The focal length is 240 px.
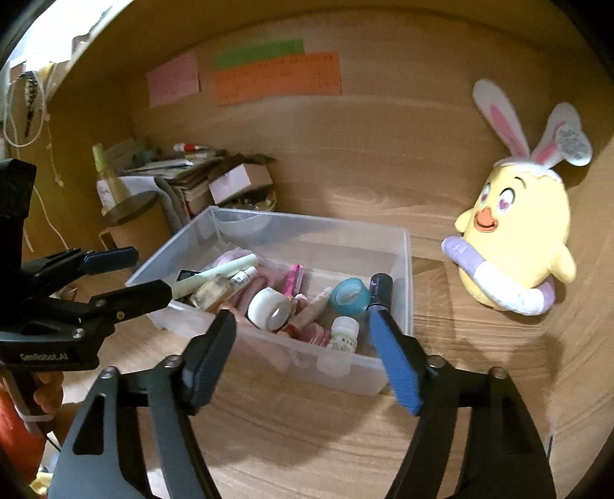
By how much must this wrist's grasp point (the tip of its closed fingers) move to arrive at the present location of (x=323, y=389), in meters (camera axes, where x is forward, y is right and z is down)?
(0.056, 0.017, 0.083)

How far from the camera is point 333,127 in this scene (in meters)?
0.30

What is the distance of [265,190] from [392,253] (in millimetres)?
216

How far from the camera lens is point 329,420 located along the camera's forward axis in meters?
0.16

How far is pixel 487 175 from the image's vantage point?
0.815ft

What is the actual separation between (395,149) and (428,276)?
179 mm

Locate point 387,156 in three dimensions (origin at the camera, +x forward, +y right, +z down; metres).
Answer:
(0.296, 0.118, -0.138)

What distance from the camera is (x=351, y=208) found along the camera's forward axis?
364 mm

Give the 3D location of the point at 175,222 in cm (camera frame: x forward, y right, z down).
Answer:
(32.4, -19.6, -5.0)

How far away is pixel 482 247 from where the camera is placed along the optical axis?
0.19 metres

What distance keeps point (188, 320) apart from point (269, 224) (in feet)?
0.50

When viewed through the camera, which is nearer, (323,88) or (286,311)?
(286,311)

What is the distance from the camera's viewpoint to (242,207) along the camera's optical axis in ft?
1.09

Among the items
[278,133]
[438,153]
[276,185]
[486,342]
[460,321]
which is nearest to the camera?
[486,342]

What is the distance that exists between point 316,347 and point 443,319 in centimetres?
17.4

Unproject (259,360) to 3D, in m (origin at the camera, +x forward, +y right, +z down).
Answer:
(0.191, -0.038, 0.093)

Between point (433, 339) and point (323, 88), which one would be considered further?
point (323, 88)

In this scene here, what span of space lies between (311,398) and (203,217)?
252 mm

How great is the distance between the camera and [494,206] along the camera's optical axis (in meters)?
0.19

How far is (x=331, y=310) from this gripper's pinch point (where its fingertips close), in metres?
0.13

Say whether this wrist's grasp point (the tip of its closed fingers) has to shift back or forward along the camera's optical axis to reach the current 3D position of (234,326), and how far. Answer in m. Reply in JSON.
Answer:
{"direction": "back", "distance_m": 0.024}

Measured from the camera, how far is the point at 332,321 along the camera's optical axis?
0.789 feet

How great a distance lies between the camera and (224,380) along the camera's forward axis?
0.19 metres

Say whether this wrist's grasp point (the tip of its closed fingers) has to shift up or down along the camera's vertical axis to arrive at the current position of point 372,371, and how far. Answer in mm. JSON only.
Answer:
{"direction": "down", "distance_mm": 41}

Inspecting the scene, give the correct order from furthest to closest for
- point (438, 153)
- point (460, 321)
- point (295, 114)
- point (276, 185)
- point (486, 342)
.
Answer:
point (276, 185) → point (295, 114) → point (438, 153) → point (460, 321) → point (486, 342)

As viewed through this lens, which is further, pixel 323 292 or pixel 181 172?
pixel 181 172

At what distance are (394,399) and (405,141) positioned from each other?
1.001 ft
